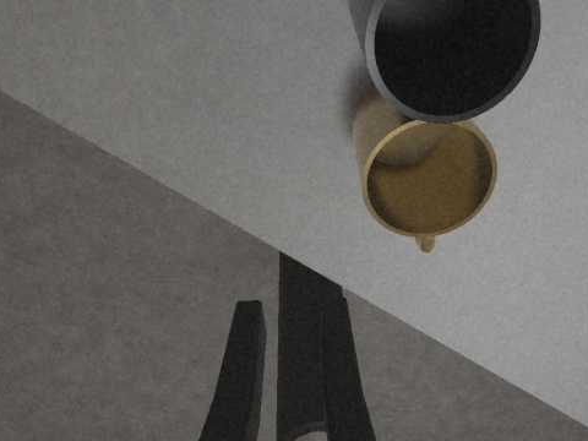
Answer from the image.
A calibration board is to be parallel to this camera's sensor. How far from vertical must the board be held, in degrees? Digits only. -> 57
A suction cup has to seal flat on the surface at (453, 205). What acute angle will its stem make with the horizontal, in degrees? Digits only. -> 1
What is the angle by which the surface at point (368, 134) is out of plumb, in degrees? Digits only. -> 1
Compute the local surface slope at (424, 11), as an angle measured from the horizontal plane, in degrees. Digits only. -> 0
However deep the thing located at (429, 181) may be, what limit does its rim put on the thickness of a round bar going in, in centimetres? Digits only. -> 7.4
